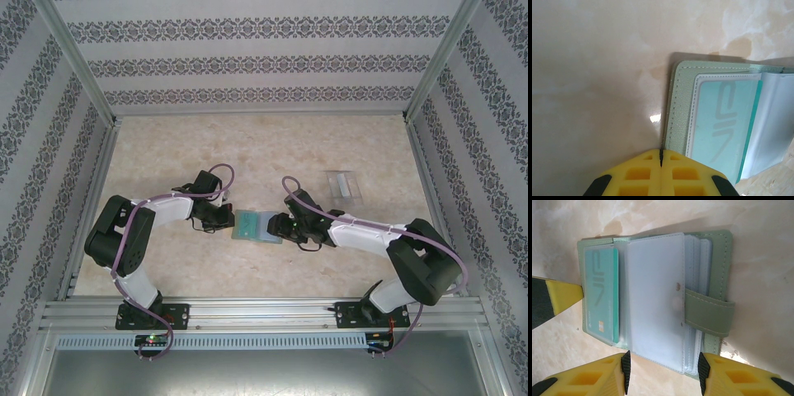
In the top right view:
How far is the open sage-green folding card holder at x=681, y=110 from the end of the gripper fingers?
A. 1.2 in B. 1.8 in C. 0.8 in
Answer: A. 1.2 in
